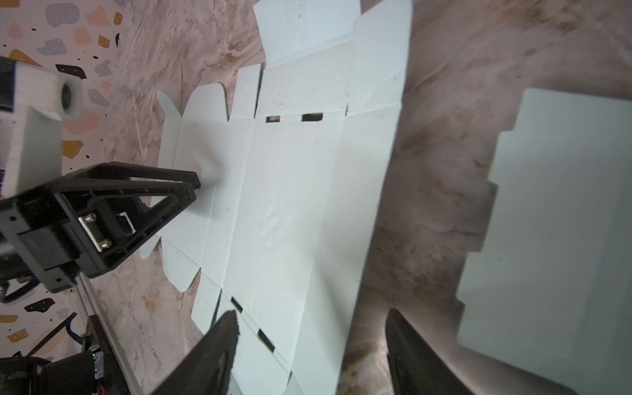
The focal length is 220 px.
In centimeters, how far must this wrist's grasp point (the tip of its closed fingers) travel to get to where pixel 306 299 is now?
4.7

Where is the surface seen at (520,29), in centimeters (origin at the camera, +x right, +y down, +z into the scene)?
(9.3, -6.8, 9.8)

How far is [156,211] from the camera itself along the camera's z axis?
0.189 metres

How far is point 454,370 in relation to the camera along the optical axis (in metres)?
0.102

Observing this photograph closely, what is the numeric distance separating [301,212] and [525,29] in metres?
0.138

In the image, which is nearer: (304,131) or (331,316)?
(331,316)

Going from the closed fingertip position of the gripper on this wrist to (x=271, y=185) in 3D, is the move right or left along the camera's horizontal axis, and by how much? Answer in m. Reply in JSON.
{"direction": "left", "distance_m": 0.030}

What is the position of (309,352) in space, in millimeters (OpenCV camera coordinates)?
(-1, 90, 135)

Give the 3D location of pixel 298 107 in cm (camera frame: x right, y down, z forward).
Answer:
(-0.9, -5.9, 16.0)

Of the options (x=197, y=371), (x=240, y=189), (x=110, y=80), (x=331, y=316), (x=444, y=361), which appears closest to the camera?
(x=197, y=371)

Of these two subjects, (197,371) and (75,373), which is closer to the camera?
(197,371)

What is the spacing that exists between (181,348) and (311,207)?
0.731ft

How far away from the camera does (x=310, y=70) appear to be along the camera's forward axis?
0.155 m

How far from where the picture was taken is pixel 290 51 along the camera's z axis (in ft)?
0.557

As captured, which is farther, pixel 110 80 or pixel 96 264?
pixel 110 80

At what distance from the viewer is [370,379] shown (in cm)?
12.3

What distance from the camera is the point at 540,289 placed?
0.081 metres

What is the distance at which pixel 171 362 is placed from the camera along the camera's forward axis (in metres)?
0.248

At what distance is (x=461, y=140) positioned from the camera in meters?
0.107

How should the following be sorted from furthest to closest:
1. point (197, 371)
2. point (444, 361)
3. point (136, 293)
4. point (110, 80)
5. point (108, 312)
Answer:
point (110, 80) → point (108, 312) → point (136, 293) → point (444, 361) → point (197, 371)

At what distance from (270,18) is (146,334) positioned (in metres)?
0.370

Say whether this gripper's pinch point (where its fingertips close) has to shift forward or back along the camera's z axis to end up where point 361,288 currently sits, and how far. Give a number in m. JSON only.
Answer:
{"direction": "forward", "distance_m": 0.035}

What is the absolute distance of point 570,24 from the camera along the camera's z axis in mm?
89

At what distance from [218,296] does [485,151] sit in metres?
0.219

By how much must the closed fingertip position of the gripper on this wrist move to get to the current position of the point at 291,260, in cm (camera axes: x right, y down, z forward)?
(-1.2, -0.8, 5.7)

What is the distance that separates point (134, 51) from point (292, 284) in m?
0.501

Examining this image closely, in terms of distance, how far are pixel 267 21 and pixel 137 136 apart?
0.314m
